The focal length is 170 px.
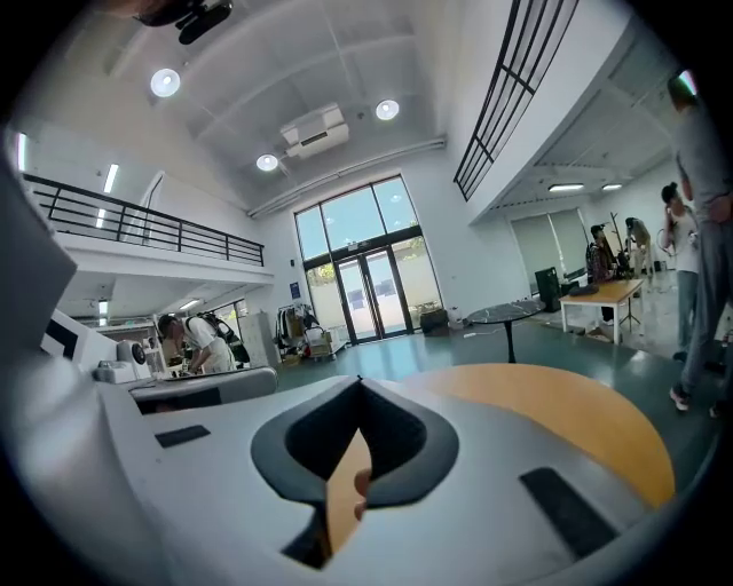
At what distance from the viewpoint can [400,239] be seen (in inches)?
160.87

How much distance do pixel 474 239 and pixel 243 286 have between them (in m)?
6.468

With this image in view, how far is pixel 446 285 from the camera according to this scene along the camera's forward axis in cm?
369.8

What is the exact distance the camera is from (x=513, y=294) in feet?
10.777

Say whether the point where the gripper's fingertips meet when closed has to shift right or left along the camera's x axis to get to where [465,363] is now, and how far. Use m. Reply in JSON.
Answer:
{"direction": "right", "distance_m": 1.333}

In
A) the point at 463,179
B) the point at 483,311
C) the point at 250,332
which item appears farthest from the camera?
the point at 250,332

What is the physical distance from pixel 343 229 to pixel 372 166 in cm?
189.0

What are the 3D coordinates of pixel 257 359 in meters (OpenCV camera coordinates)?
(-3.096, 1.890, 4.404)

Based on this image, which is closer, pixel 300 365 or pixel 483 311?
pixel 483 311

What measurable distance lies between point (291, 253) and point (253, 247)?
1.204 metres

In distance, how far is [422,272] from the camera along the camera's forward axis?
157.97 inches

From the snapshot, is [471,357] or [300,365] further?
[300,365]

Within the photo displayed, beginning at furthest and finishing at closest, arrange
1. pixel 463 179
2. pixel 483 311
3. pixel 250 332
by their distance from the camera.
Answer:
pixel 250 332 → pixel 463 179 → pixel 483 311

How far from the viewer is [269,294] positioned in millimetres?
4685

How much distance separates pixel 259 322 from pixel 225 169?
423.3cm

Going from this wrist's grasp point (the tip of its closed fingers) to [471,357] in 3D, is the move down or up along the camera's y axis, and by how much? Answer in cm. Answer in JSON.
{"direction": "down", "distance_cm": 80.6}

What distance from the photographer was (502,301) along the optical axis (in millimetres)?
3352

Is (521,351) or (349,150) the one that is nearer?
(521,351)

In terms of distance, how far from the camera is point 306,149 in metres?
3.150

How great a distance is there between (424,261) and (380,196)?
2.067 metres

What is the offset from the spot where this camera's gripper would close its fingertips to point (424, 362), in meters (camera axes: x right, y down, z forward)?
(0.915, 0.961, 2.329)

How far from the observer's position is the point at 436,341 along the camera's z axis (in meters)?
3.082

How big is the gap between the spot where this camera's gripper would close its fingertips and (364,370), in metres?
2.863

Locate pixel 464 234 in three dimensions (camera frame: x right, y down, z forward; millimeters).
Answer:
(2312, -1404, 3549)

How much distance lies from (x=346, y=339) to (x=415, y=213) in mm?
3611

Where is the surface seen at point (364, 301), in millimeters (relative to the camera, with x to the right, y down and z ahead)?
(21, 169, 4331)

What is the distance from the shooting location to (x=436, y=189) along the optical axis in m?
3.648
